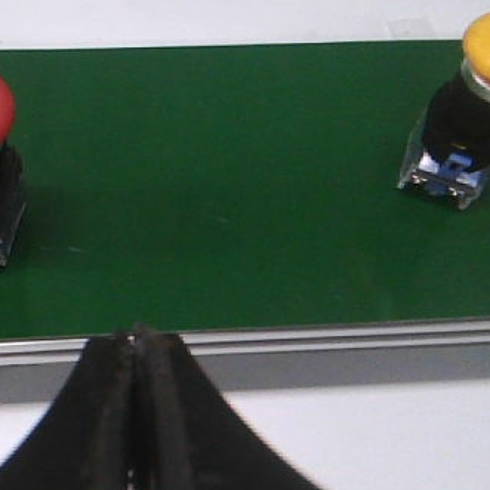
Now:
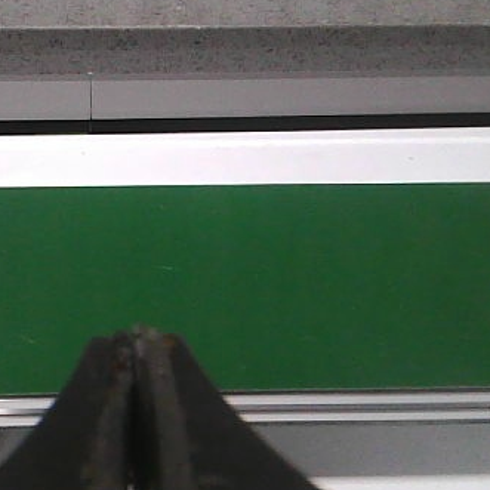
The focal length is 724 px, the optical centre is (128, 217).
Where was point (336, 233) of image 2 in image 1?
[353, 111]
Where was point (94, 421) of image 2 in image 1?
on the gripper
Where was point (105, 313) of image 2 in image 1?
[79, 227]
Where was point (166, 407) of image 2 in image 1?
on the gripper
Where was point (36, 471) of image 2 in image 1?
on the gripper
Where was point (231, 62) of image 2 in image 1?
out of view
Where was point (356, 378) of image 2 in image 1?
[372, 307]
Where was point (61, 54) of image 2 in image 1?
out of view
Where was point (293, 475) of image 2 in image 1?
on the gripper
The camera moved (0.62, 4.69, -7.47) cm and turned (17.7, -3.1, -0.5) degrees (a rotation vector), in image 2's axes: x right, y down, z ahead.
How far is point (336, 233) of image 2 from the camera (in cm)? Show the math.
In image 1: (353, 111)
Lens distortion: small
With the camera's turn undone = (353, 111) rotated by (-17.7, 3.1, 0.5) degrees = (398, 339)
Shift in y = 339 − 233 = 106 px
Pixels from centre = 339 − 217 = 122 px
Depth = (focal length × move down − pixels from centre × move ahead) / shift = (724 × 4.69 − 122 × (-7.47)) / 106 = (3395.56 − (-911.34)) / 106 = 4306.9 / 106 = 40.6 cm
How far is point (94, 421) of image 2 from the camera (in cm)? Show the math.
In image 1: it moves with the camera, so can't triangulate
Estimated depth ≈ 8.4 cm
